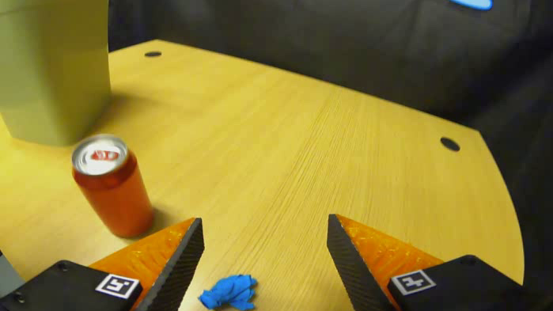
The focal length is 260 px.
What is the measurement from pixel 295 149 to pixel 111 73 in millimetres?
497

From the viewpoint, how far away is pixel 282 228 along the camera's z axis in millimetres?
275

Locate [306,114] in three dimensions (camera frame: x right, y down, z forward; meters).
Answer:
(0.058, -0.089, 0.488)

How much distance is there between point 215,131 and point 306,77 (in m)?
0.365

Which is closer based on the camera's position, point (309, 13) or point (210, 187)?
point (210, 187)

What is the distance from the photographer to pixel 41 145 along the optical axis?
28.7cm

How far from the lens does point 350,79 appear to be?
2.194ft

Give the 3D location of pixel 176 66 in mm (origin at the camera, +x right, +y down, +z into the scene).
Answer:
(-257, -258, 598)

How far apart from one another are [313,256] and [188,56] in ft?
2.201

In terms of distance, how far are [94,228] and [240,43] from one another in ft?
2.279

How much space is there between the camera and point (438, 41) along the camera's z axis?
51.0cm

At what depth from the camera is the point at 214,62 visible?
0.651 metres

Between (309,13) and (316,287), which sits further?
(309,13)

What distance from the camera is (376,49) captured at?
589 millimetres

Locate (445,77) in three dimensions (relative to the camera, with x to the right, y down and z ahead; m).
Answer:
(0.457, -0.218, 0.560)

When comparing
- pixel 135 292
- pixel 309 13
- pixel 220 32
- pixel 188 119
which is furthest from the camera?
pixel 220 32

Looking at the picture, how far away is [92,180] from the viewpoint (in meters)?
0.163

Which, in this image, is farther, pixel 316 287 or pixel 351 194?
pixel 351 194

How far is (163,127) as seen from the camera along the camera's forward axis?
382mm

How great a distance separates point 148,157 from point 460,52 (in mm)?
740

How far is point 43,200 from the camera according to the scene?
8.64 inches

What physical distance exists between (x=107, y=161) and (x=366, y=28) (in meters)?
0.651

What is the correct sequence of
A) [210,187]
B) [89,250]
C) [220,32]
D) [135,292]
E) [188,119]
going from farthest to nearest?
[220,32] > [188,119] > [210,187] > [89,250] > [135,292]
